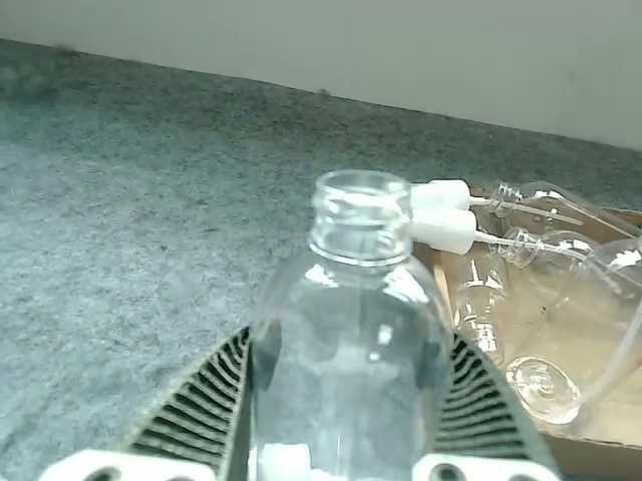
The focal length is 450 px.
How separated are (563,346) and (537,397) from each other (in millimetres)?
43

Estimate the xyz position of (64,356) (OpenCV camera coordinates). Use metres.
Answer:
(-0.125, 0.054, 0.211)

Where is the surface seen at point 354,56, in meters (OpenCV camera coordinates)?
(0.020, -0.172, 0.422)

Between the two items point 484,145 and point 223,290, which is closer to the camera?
point 223,290

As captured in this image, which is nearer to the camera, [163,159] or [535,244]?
[535,244]

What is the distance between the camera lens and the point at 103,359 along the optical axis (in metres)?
0.21

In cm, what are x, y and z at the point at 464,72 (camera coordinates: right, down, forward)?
(12.3, -15.7, 42.2)

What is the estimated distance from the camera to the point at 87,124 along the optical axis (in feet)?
1.15

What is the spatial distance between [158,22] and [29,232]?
25.0 cm

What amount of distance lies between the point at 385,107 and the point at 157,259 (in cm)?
27.6

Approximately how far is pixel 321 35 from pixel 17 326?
0.33 meters

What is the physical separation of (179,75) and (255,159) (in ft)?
0.49

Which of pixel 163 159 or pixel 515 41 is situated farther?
pixel 515 41

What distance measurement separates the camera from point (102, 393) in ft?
0.66

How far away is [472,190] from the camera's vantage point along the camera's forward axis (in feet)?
0.89

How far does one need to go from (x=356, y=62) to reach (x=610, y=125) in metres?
0.26

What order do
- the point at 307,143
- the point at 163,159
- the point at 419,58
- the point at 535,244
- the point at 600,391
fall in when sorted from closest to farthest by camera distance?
1. the point at 600,391
2. the point at 535,244
3. the point at 163,159
4. the point at 307,143
5. the point at 419,58

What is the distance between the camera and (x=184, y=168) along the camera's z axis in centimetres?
32.8

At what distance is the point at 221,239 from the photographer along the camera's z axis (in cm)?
28.1

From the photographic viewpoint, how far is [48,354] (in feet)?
0.69

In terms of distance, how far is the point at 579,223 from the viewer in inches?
10.47

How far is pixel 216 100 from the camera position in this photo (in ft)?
1.33

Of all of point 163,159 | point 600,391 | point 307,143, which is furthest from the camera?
point 307,143
